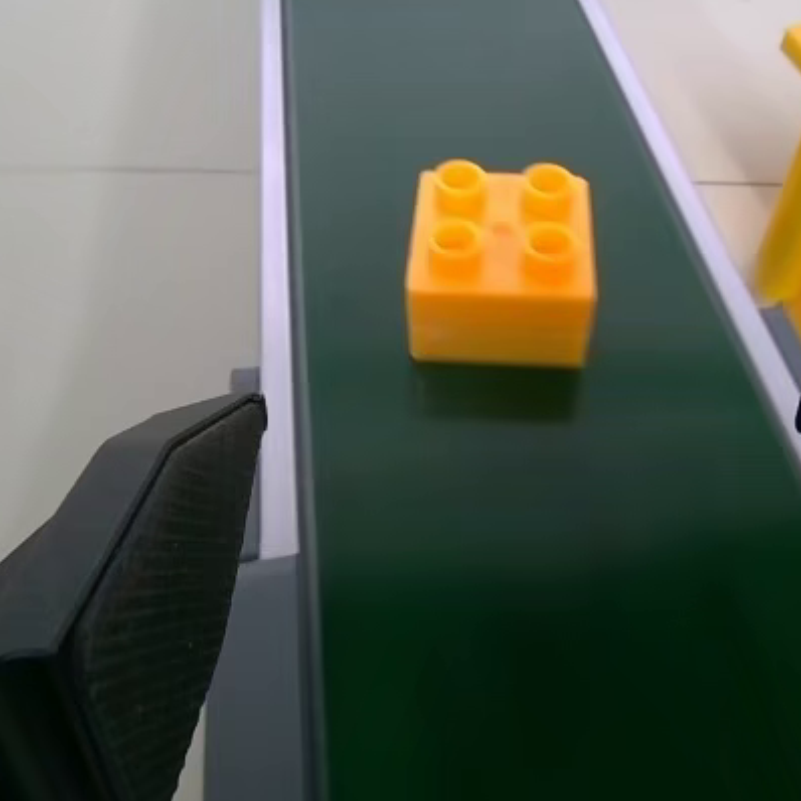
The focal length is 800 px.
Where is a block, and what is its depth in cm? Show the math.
Position in the image: (504, 240)
Edges: (498, 362), (506, 173)
Apparent size = √((506 - 498)² + (362 - 173)²) = 189 px
Actual size ≈ 3.4 cm
Distance from the camera = focal length · actual size / apparent size = 800 · 3.4 / 189 = 14.4 cm
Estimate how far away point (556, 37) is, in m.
0.206
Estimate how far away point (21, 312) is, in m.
0.237
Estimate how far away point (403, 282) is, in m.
0.151
